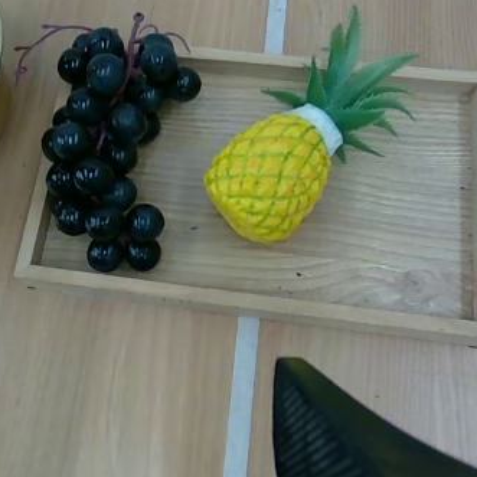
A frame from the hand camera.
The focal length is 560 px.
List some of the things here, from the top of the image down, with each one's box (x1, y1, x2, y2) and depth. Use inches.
1. yellow toy pineapple: [205, 6, 415, 244]; 10.8 in
2. black grape bunch: [16, 13, 202, 272]; 12.5 in

